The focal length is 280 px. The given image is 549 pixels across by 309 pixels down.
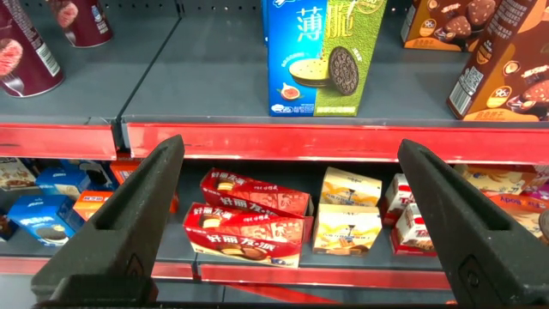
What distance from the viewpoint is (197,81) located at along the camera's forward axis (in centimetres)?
36.0

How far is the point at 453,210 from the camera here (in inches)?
3.37

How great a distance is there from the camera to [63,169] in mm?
613

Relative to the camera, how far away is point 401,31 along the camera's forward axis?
16.68 inches

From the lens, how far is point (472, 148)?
30.9 cm

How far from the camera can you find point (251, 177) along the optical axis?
2.375ft

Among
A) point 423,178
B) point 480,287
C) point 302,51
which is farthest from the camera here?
point 302,51

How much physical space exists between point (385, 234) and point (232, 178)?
1.214ft

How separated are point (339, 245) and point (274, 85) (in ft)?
1.39

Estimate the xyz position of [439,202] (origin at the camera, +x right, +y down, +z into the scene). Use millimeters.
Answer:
(56, 17, 93)

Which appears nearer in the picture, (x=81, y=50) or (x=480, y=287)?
(x=480, y=287)

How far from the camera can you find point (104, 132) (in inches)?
12.08

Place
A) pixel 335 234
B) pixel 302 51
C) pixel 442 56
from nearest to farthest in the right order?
pixel 302 51, pixel 442 56, pixel 335 234

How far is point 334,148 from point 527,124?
0.20 metres

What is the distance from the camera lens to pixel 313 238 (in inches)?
23.56

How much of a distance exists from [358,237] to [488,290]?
1.679 ft

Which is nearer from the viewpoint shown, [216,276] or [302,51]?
[302,51]

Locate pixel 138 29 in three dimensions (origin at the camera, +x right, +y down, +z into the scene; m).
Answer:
(-0.223, -0.205, 0.468)

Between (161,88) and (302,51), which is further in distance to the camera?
(161,88)

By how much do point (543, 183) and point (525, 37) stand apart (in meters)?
0.48

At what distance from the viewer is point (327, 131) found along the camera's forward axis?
0.30 m

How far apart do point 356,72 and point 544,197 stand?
1.845 ft

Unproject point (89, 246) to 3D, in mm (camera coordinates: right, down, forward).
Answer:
(-46, 24, 70)
